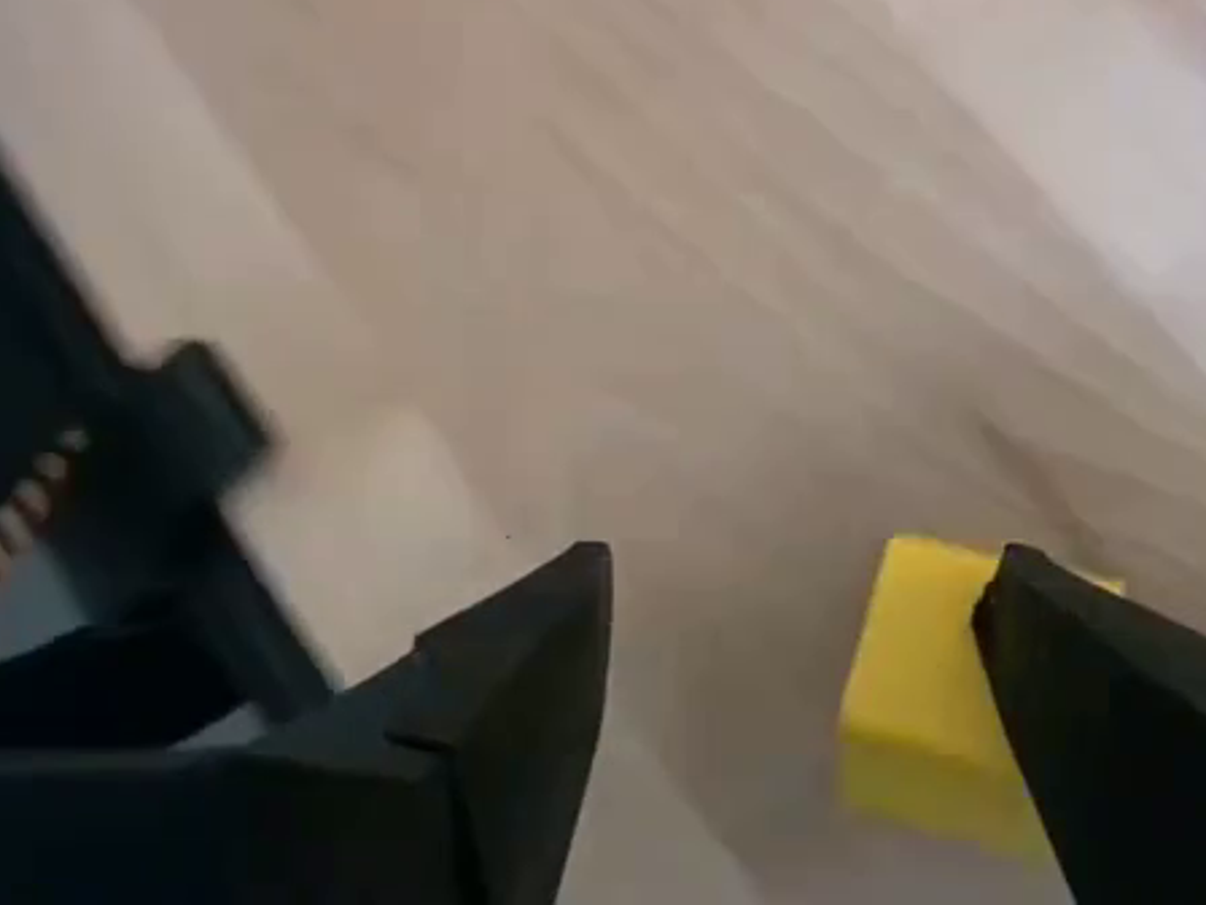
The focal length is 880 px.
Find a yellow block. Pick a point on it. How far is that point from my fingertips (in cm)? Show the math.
Where the fingertips would meet: pixel (807, 572), depth ≈ 10.9 cm
Yellow block: pixel (927, 760), depth ≈ 10.3 cm
Ahead = object depth - fingertip depth = 10.3 - 10.9 = -0.6 cm
Right of the fingertips ≈ 1.4 cm
Down from the fingertips ≈ 2.1 cm
Total distance = √(ahead² + right² + down²) = √((-0.6)² + 1.4² + 2.1²) = 2.6 cm
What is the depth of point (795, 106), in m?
0.119
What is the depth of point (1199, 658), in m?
0.074
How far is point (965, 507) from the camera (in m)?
0.113
